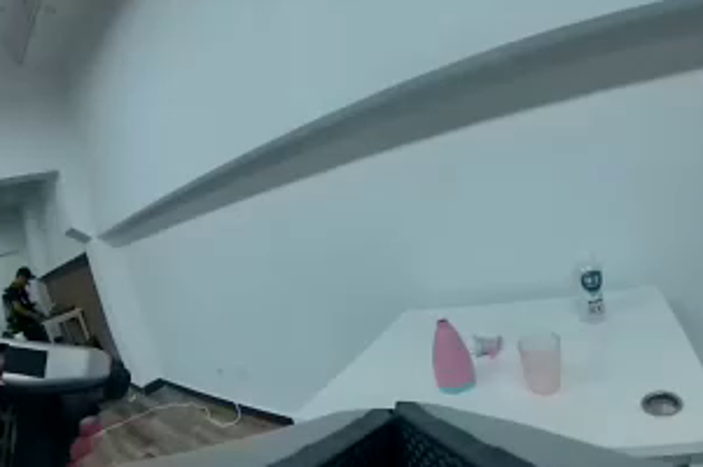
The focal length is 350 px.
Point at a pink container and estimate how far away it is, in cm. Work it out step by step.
Pixel: (454, 358)
Opposite edges: (445, 317), (457, 391)
Size in pixels = √((457 − 445)² + (391 − 317)²) = 75 px
Real size ≈ 14.9 cm
Distance from the camera = focal length × real size ÷ size in pixels = 350 × 14.9 ÷ 75 = 69.5 cm
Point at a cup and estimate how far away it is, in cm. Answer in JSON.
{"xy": [538, 363], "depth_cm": 56.5}
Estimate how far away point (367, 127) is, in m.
1.213
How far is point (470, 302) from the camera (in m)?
1.151
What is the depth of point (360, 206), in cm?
129.4
